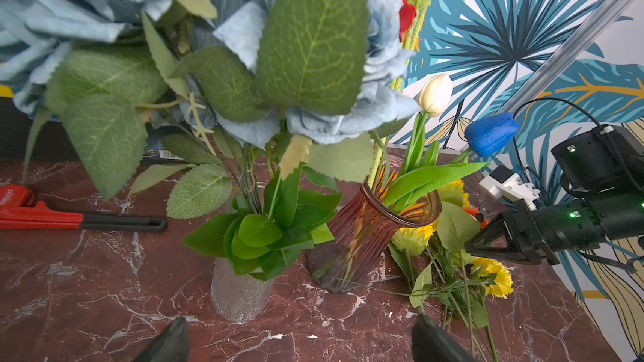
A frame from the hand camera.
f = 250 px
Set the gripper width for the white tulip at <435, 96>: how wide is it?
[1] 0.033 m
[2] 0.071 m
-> [1] 0.033 m
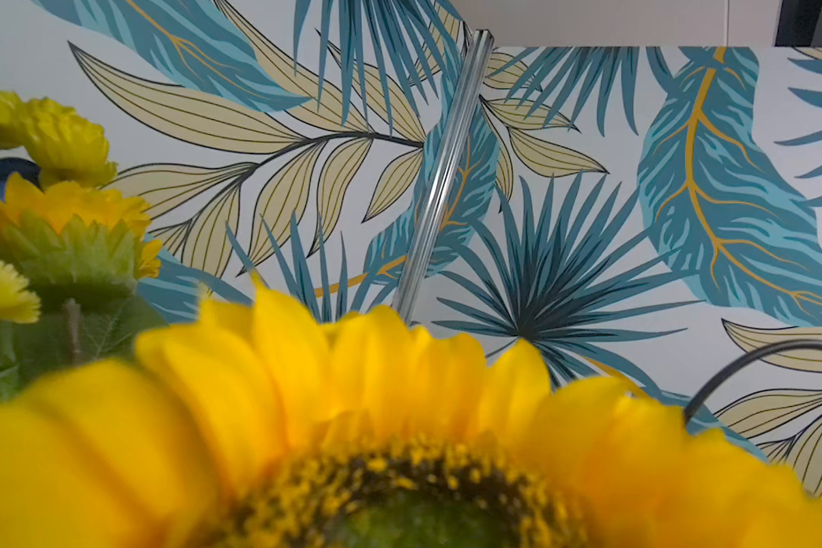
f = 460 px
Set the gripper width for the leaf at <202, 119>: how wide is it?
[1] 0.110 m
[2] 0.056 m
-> [2] 0.056 m
